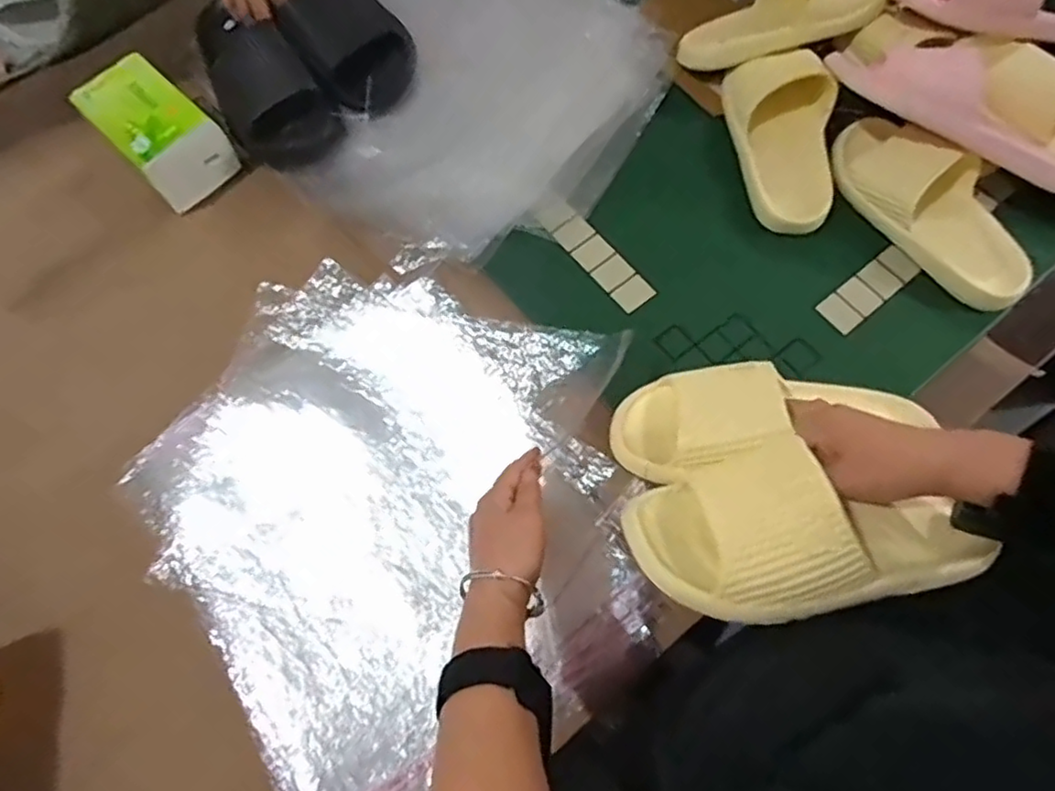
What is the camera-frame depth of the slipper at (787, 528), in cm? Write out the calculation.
Edges: (643, 574), (950, 502)
Real size parallel to the image plane ≈ 20.2 cm
Size in pixels = √((950 - 643)² + (574 - 502)²) = 315 px
Focal length ≈ 640 px
Distance from the camera = focal length × real size / size in pixels = 640 × 20.2 / 315 = 41.0 cm
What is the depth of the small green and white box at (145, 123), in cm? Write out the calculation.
Edges: (102, 71), (217, 190)
Real size parallel to the image plane ≈ 17.2 cm
Size in pixels = √((217 - 102)² + (190 - 71)²) = 165 px
Distance from the camera = focal length × real size / size in pixels = 640 × 17.2 / 165 = 66.7 cm
